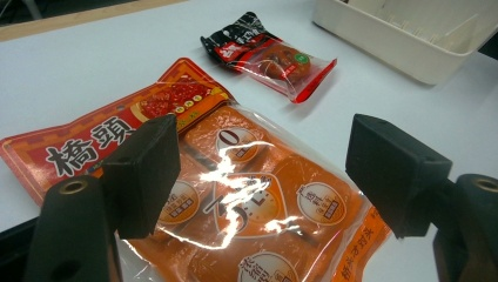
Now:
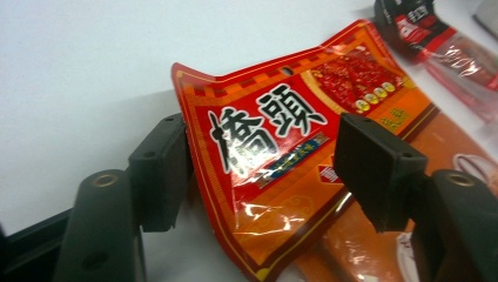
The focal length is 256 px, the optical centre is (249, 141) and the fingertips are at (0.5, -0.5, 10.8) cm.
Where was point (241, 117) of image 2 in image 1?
[77, 143]
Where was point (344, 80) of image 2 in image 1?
[163, 102]
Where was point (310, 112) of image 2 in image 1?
[128, 129]
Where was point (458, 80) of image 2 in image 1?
[266, 77]
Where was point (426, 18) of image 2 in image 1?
[255, 37]
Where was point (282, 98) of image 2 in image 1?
[110, 125]
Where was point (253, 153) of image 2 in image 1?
[81, 162]
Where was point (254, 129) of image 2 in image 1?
[84, 148]
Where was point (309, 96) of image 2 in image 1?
[131, 119]
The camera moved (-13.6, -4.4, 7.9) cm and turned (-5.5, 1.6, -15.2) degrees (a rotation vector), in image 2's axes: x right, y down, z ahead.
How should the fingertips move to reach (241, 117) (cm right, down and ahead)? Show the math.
Same point in image 1: (77, 143)
Lens distortion: small
With the camera's turn undone = (77, 143) rotated by (5.5, -1.6, 15.2) degrees = (73, 71)
Parallax in x = 73 − 241 = -168 px
Pixels from centre = 73 − 249 = -176 px
Depth = (focal length × move right − pixels from centre × move ahead) ÷ parallax = (256 × (-13.6) − (-176) × 7.9) ÷ (-168) = (-3481.6 − (-1390.4)) ÷ (-168) = -2091.2 ÷ (-168) = 12.4 cm
Right of the camera = (x − centre x) × depth ÷ focal length = (241 − 249) × 12.4 ÷ 256 = -0.4 cm
Down from the camera = (y − centre y) × depth ÷ focal length = (117 − 141) × 12.4 ÷ 256 = -1.2 cm
From the fingertips = (right, down, depth) − fingertips = (-0.4, -1.2, 12.4) − (0.5, -0.5, 10.8) = (-0.9, -0.7, 1.6) cm
Between the fingers? no
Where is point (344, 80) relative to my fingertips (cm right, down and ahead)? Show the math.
Same point in image 1: (163, 102)
Lens distortion: small
With the camera's turn undone = (163, 102) rotated by (5.5, -1.6, 15.2) degrees = (170, 53)
Parallax in x = 170 − 344 = -174 px
Pixels from centre = 170 − 249 = -79 px
Depth = (focal length × move right − pixels from centre × move ahead) ÷ parallax = (256 × (-13.6) − (-79) × 7.9) ÷ (-174) = (-3481.6 − (-624.1)) ÷ (-174) = -2857.5 ÷ (-174) = 16.4 cm
Right of the camera = (x − centre x) × depth ÷ focal length = (344 − 249) × 16.4 ÷ 256 = 6.1 cm
Down from the camera = (y − centre y) × depth ÷ focal length = (80 − 141) × 16.4 ÷ 256 = -3.9 cm
From the fingertips = (right, down, depth) − fingertips = (6.1, -3.9, 16.4) − (0.5, -0.5, 10.8) = (5.6, -3.4, 5.6) cm
Between the fingers? no
